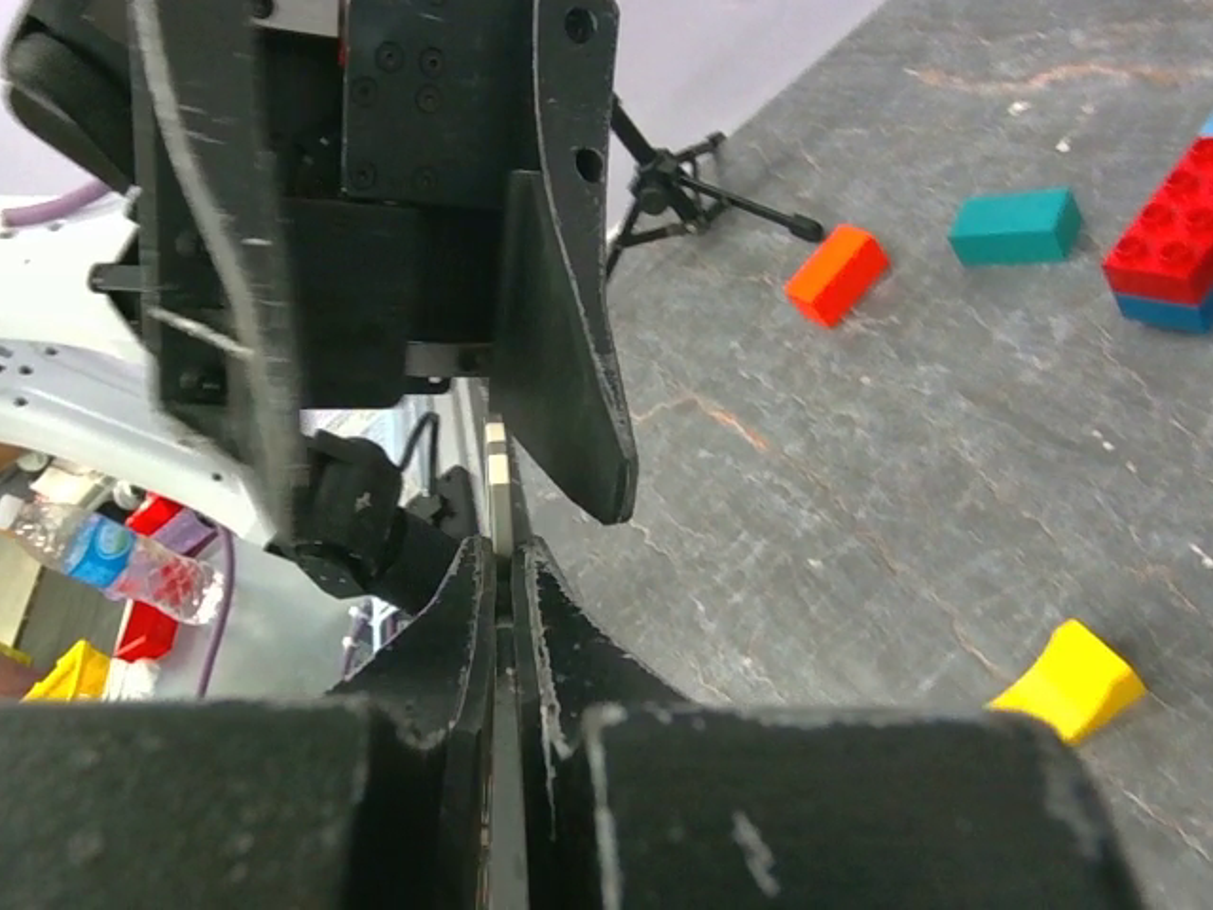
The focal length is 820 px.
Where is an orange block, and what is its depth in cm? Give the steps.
Location: (846, 266)
Opposite edges: (803, 313), (871, 236)
Apparent size = sqrt((871 - 803)^2 + (313 - 236)^2) = 103 px
Real size ≈ 5.5 cm
Depth = focal length * real size / apparent size = 820 * 5.5 / 103 = 43.8 cm
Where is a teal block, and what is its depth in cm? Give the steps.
Location: (1013, 228)
Opposite edges: (1012, 194), (1018, 261)
Apparent size = sqrt((1018 - 1012)^2 + (261 - 194)^2) = 67 px
Real size ≈ 3.3 cm
Depth = focal length * real size / apparent size = 820 * 3.3 / 67 = 40.4 cm
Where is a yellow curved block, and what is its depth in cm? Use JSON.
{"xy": [1079, 683], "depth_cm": 28.8}
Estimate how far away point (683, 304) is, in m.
0.578
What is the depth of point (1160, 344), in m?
0.344
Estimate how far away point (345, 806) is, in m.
0.032
